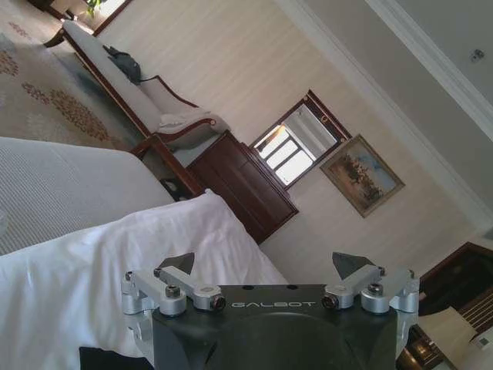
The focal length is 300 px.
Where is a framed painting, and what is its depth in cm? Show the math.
Position in the image: (357, 169)
Opposite edges: (339, 149), (384, 201)
Size in pixels = √((384 - 339)² + (201 - 149)²) = 69 px
Actual size ≈ 81.6 cm
Distance from the camera = focal length × actual size / size in pixels = 300 × 81.6 / 69 = 354.8 cm
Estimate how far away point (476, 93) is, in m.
2.465
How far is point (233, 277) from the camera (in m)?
1.064
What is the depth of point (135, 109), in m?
3.097
